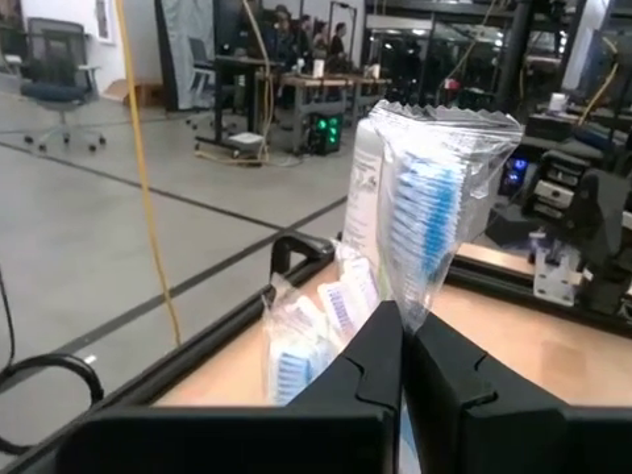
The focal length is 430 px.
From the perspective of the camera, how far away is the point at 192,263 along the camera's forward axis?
2349 mm

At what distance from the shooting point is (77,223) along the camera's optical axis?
2705mm

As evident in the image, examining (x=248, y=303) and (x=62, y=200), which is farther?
(x=62, y=200)

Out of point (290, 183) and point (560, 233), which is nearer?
point (560, 233)

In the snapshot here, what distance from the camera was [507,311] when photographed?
53.0cm

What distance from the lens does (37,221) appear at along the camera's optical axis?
105.49 inches

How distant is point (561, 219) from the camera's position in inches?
12.26

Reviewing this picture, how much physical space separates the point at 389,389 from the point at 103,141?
5.04m

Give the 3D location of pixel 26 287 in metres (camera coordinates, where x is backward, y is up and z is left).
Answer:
(-2.021, -0.228, 1.288)

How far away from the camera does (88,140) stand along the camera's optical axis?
14.717 ft

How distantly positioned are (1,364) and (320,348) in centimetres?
184.1

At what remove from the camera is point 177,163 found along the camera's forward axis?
13.352 ft

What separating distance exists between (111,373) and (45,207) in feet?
5.94

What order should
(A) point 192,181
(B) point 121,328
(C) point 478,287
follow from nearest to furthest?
1. (C) point 478,287
2. (B) point 121,328
3. (A) point 192,181

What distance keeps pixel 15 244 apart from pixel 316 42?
12.438 ft

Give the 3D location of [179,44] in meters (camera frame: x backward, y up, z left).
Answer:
(-5.555, 2.437, 1.705)

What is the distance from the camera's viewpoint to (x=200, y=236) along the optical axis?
267.8 centimetres
